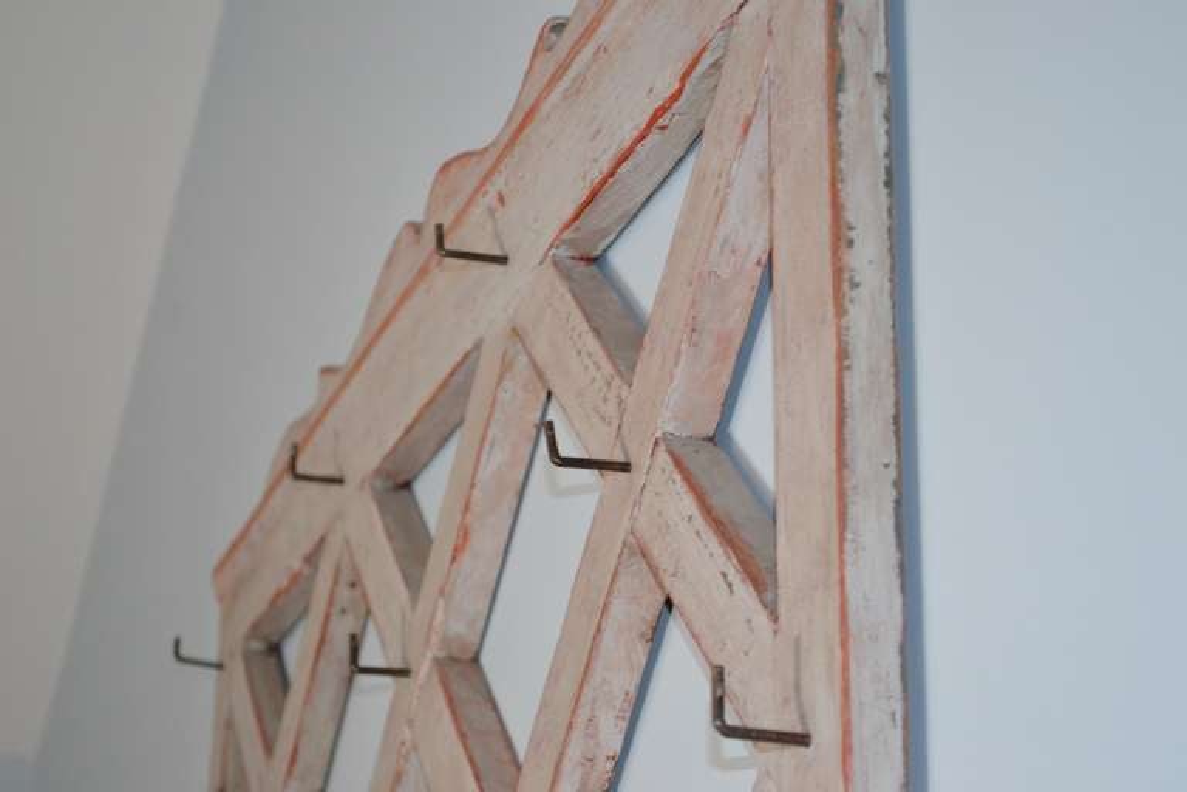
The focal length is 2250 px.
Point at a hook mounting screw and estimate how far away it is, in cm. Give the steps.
Location: (744, 729)
Endpoints: (713, 699), (806, 747)
Size in pixels = sqrt((806 - 713)**2 + (747 - 699)**2) = 105 px
Physical size ~ 3.1 cm
Depth = focal length * physical size / size in pixels = 2250 * 3.1 / 105 = 66.4 cm
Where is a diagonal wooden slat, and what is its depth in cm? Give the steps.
Location: (714, 565)
Endpoints: (674, 438), (770, 726)
Size in pixels = sqrt((770 - 674)**2 + (726 - 438)**2) = 304 px
Physical size ~ 9.8 cm
Depth = focal length * physical size / size in pixels = 2250 * 9.8 / 304 = 72.5 cm
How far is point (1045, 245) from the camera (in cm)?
67.0
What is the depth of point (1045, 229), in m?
0.670
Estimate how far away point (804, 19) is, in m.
0.706
